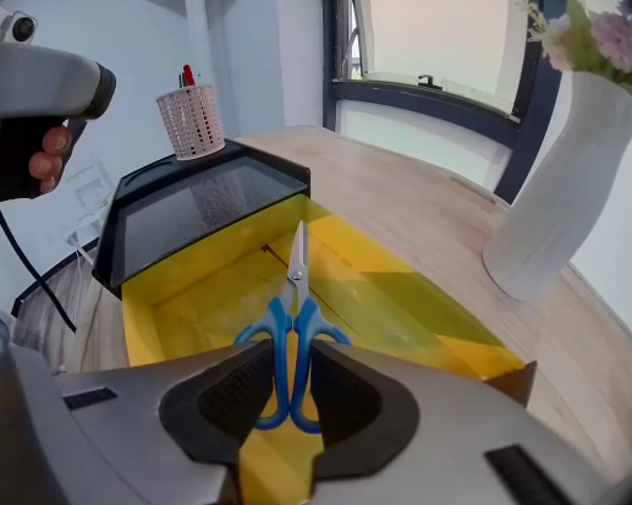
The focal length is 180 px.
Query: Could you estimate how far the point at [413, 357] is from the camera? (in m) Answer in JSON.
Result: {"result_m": 0.132}
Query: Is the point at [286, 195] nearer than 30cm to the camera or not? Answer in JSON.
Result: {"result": true}
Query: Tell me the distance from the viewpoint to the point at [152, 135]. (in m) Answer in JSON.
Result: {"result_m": 0.973}
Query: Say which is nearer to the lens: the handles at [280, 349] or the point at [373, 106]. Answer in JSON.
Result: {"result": "handles at [280, 349]"}
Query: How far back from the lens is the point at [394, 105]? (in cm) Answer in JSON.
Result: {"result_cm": 65.2}
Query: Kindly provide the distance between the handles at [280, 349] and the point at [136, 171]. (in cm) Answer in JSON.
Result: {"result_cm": 34.8}
